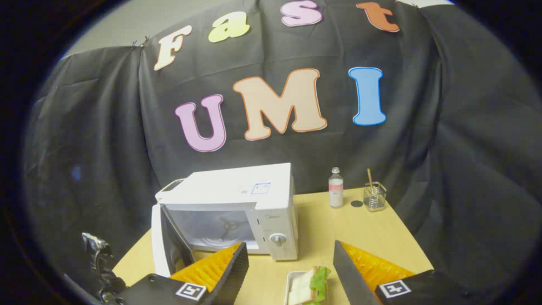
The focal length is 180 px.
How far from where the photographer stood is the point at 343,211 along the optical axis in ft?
2.13

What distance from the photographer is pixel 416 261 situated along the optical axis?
0.946 feet

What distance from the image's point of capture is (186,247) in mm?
506

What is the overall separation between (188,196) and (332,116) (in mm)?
639

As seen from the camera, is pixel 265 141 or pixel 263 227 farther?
pixel 265 141

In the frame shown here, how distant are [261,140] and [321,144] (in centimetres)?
26.7

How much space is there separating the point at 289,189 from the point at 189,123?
0.67 meters

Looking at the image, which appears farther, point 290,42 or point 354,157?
point 354,157

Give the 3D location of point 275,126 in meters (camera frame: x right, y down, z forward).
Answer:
(0.020, -0.128, 0.756)

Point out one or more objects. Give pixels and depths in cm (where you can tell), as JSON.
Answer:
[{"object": "glass", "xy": [374, 197]}, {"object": "bottle", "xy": [335, 188], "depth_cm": 66.4}, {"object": "sandwich", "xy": [309, 289], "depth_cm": 25.6}]

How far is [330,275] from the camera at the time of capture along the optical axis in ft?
1.16

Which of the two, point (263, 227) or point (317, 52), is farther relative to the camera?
point (317, 52)

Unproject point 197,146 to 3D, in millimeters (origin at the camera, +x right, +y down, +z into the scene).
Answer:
(-381, -42, 874)

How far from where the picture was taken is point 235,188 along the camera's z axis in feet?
1.65

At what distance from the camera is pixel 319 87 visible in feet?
2.19

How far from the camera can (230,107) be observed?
766 millimetres

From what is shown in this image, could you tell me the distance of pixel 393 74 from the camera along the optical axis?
1.910 ft

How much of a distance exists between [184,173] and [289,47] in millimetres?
908
